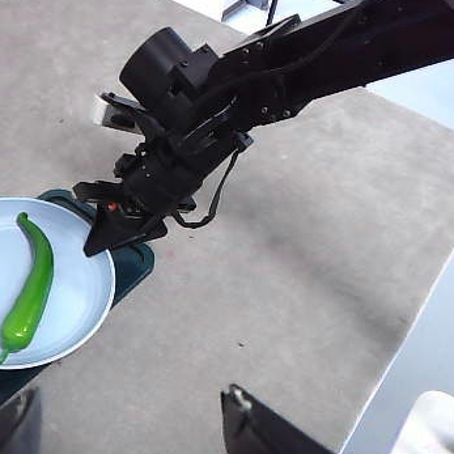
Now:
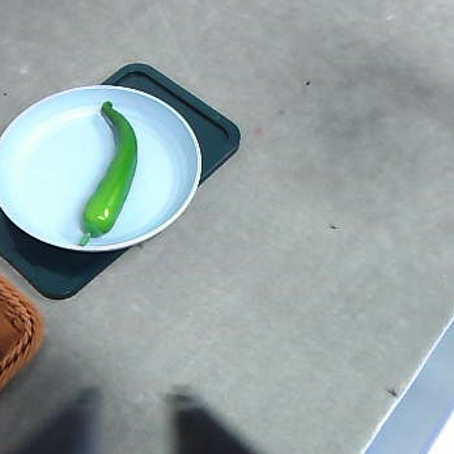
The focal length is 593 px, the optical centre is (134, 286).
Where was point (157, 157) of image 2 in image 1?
[74, 272]
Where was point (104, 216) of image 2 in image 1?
[21, 332]
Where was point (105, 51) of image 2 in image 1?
[28, 176]
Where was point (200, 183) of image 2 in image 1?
[116, 301]
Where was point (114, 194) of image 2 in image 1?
[32, 310]
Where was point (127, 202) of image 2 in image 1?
[44, 317]
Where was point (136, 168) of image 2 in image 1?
[53, 282]
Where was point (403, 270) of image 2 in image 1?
[305, 386]
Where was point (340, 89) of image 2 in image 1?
[243, 218]
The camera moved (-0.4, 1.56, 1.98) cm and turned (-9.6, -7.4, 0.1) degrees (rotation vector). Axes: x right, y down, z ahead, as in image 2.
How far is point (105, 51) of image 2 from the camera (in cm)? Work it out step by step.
In image 1: (28, 176)
Lens distortion: small
Without the rotation = (28, 176) rotated by (9.6, 7.4, -0.1) degrees = (102, 71)
Shift in y = 71 - 51 = 20 px
Pixels from centre = 71 - 286 = -215 px
Depth = (focal length * move down - pixels from centre * move ahead) / shift = (593 * 1.56 - (-215) * 1.98) / 20 = (925.08 - (-425.7)) / 20 = 1350.78 / 20 = 67.5 cm
